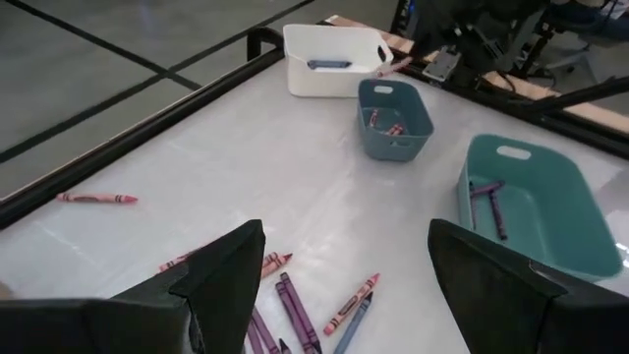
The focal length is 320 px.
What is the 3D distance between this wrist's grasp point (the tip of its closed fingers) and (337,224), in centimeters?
31.7

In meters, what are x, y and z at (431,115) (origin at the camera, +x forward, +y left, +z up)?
(0.637, -0.230, 0.128)

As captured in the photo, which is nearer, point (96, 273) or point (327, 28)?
point (96, 273)

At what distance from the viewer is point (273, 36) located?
68.3 centimetres

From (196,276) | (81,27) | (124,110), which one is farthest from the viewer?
(81,27)

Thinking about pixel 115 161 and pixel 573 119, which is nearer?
pixel 115 161

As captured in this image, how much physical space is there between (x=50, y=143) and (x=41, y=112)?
9.54 inches

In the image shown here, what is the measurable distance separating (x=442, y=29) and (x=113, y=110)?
1.66 meters

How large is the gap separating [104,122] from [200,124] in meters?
1.31

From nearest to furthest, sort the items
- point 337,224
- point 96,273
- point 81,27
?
point 96,273
point 337,224
point 81,27

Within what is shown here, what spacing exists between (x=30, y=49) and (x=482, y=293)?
2.62m

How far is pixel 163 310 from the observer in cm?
5.1

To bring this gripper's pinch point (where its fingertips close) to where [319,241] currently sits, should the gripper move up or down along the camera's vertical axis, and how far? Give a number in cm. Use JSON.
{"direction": "down", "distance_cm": 5.9}

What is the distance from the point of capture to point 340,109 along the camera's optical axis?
60.4 centimetres

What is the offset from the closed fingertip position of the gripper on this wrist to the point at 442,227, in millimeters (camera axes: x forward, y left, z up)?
(-12, -28, 4)

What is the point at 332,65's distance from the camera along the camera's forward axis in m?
0.69

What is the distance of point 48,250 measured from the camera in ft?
1.15

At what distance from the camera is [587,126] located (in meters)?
0.65

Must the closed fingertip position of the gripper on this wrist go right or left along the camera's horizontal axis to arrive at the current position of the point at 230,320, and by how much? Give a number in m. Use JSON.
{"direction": "left", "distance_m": 0.031}

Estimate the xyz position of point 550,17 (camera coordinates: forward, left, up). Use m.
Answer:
(1.789, -1.328, 0.922)

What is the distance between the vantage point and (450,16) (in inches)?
15.56

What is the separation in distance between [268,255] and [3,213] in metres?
0.31

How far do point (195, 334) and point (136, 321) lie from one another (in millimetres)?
20

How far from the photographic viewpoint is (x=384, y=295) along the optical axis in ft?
1.19

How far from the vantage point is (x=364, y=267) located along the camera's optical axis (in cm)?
38.4

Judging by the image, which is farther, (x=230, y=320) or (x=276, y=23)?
(x=276, y=23)

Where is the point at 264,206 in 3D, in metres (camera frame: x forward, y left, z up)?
(0.426, 0.070, -0.037)
